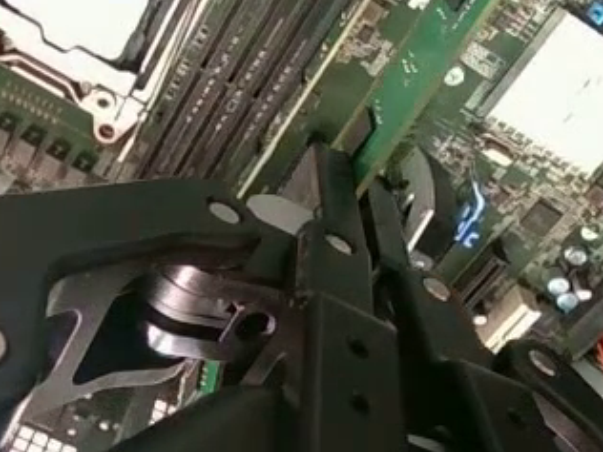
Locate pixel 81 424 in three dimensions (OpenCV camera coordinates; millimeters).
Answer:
(-92, 83, 313)

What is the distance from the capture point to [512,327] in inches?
11.49

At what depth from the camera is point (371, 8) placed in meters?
0.246

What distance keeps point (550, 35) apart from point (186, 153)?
0.130 meters

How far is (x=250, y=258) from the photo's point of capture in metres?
0.120

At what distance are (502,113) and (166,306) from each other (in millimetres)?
172

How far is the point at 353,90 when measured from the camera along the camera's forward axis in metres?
0.263

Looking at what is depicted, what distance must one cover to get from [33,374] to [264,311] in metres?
0.048

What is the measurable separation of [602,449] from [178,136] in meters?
0.196

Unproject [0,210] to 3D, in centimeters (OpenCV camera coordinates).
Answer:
(-3.7, -0.2, 9.2)

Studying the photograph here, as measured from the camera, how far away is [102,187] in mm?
108

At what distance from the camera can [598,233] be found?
0.938ft

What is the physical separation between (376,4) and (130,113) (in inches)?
3.70

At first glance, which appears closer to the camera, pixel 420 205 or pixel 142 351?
pixel 142 351

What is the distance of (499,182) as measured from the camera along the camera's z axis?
278mm

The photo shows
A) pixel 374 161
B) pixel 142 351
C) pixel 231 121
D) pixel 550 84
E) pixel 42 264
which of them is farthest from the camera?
pixel 231 121

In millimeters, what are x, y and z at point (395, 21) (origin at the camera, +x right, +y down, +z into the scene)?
(31, -67, 250)

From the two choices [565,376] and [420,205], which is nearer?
[565,376]

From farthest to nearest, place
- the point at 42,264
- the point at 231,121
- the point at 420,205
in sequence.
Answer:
1. the point at 231,121
2. the point at 420,205
3. the point at 42,264

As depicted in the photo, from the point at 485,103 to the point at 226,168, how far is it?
94 millimetres

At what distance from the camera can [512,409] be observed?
98 millimetres

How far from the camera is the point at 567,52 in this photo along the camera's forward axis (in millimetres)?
243

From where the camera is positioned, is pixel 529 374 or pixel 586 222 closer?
pixel 529 374
